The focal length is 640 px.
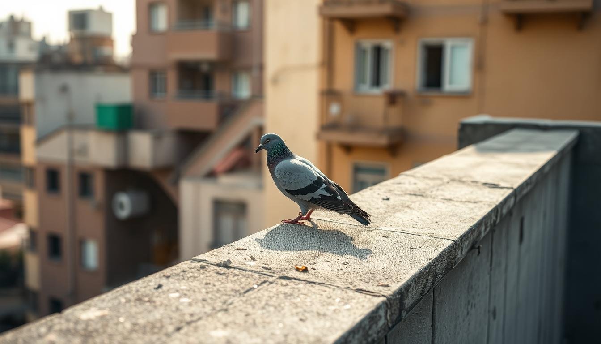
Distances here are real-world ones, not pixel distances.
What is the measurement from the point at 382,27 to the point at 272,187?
5217mm

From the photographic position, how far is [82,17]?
1284 inches

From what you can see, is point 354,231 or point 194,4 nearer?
point 354,231

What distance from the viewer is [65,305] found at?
2500 centimetres

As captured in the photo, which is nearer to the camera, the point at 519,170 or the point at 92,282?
the point at 519,170

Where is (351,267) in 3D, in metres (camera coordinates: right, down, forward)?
(0.19, 0.37, 2.47)

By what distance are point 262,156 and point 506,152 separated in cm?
1424

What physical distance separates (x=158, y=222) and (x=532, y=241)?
22602mm

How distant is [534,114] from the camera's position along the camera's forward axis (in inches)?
546

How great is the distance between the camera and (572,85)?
13461mm

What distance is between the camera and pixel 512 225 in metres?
3.99

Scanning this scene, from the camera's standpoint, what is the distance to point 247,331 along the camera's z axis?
1.81 m

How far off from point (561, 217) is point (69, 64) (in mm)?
25513

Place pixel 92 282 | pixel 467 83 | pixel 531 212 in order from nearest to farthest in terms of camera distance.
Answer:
1. pixel 531 212
2. pixel 467 83
3. pixel 92 282

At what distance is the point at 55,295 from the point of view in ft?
82.0

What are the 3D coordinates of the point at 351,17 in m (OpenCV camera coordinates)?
(1.18, -3.60, 15.00)

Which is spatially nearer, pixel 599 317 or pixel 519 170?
pixel 519 170

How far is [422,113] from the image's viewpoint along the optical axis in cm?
1509

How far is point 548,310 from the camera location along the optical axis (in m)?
5.27

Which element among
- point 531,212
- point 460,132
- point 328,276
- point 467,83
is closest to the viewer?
point 328,276

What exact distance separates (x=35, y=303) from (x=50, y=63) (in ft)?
32.5

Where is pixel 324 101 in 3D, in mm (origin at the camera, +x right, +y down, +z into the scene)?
(610, -1753, 16109)

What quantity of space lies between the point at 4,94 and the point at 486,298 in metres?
37.3
